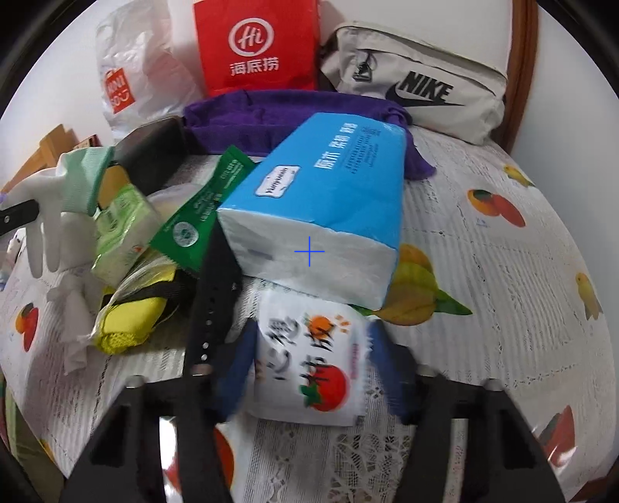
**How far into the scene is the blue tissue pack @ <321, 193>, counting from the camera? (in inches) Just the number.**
4.2

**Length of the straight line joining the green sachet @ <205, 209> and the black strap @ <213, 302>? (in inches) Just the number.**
2.5

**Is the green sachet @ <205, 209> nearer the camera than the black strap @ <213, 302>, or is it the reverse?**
black strap

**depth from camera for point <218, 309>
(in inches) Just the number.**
4.7

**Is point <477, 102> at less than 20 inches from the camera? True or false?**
True.

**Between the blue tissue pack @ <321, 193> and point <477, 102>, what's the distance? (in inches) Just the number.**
16.2

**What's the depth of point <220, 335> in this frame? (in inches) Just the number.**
4.6

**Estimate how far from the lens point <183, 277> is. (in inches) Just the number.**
4.6

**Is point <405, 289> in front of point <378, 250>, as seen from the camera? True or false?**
False.

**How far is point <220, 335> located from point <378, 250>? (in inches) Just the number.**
3.5

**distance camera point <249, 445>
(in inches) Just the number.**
3.4

